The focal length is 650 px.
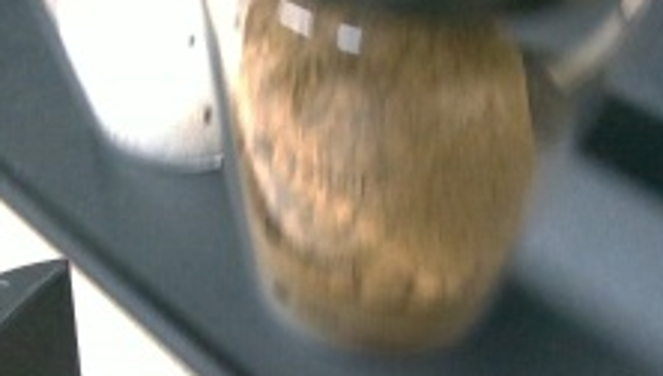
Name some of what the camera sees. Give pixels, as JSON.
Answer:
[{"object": "brown shaker", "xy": [380, 165]}, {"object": "white shaker", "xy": [135, 64]}]

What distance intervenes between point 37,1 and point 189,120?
113mm

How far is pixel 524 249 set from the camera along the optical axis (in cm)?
21.2

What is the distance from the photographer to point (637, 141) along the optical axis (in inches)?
9.26

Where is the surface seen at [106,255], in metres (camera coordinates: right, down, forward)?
(-0.074, 0.022, 0.210)

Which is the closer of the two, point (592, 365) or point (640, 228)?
point (592, 365)

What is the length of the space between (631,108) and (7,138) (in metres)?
0.229

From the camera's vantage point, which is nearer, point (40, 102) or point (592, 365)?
point (592, 365)

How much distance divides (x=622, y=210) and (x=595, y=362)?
5.6 cm

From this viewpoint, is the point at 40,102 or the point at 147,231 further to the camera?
the point at 40,102

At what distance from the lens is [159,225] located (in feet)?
0.710

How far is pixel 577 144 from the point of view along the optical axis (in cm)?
23.5

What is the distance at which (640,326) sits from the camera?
0.198 metres

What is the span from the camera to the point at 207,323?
0.198 m

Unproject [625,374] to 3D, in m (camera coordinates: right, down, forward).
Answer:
(0.087, 0.055, 0.190)

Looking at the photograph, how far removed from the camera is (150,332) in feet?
0.644

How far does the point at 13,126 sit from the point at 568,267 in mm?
202

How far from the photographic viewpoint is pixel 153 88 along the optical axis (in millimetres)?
198
